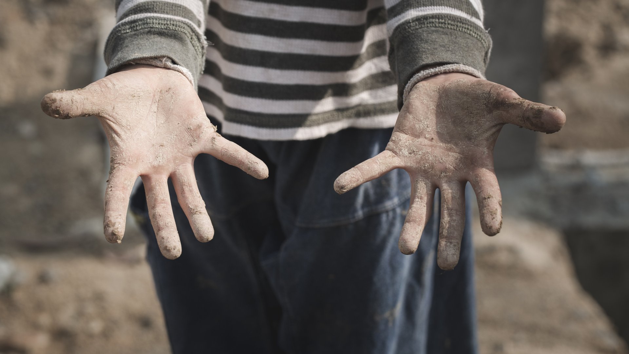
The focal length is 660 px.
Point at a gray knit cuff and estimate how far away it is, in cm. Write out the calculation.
Position in the image: (436, 48)
Edges: (389, 58), (488, 36)
Size in pixels = √((488 - 389)² + (58 - 36)²) = 101 px
True size ≈ 6.9 cm
Depth = focal length × true size / size in pixels = 660 × 6.9 / 101 = 45.1 cm
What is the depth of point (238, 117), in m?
0.508
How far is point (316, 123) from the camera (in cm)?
51.1
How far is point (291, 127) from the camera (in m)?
0.507
